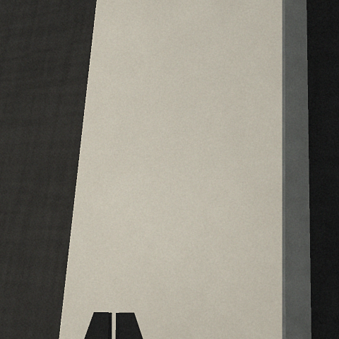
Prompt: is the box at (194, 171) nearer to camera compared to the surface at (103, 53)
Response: Yes.

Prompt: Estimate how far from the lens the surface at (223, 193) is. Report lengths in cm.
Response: 18.3

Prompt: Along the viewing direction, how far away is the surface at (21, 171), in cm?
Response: 28.2

